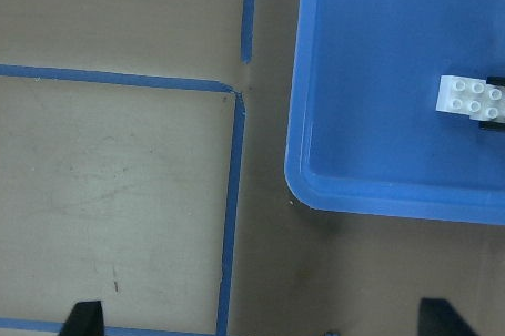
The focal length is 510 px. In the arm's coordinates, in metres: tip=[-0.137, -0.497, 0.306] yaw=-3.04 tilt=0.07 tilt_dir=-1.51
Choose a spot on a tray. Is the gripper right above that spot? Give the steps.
Tray: at (309, 74)
Where the gripper would land: (238, 169)
Error right in the picture ~ 0.061 m
Error up in the picture ~ 0.084 m
Picture right, in the arm's axes = (cos(yaw), sin(yaw)) = (cos(-3.04), sin(-3.04)) = (-0.995, -0.101)
Picture up, in the arm's axes = (-sin(yaw), cos(yaw)) = (0.101, -0.995)
Move = error right * picture right + error up * picture up = 0.061 * (-0.995, -0.101) + 0.084 * (0.101, -0.995) = (-0.052, -0.090) m
Goal = tip + move = (-0.137, -0.497) + (-0.052, -0.090) = (-0.189, -0.587) m
Length of the move = sqrt((-0.052)**2 + (-0.090)**2) = 0.104 m
Lined up (within 0.02 m)? 0.104 >= 0.02, so no
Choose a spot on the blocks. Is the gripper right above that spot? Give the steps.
Blocks: at (478, 100)
Where the gripper would land: (238, 169)
Error right in the picture ~ 0.210 m
Error up in the picture ~ 0.060 m
Picture right, in the arm's axes = (cos(yaw), sin(yaw)) = (cos(-3.04), sin(-3.04)) = (-0.995, -0.101)
Picture up, in the arm's axes = (-sin(yaw), cos(yaw)) = (0.101, -0.995)
Move = error right * picture right + error up * picture up = 0.210 * (-0.995, -0.101) + 0.060 * (0.101, -0.995) = (-0.203, -0.081) m
Goal = tip + move = (-0.137, -0.497) + (-0.203, -0.081) = (-0.340, -0.578) m
Length of the move = sqrt((-0.203)**2 + (-0.081)**2) = 0.219 m
Lined up (within 0.02 m)? 0.219 >= 0.02, so no
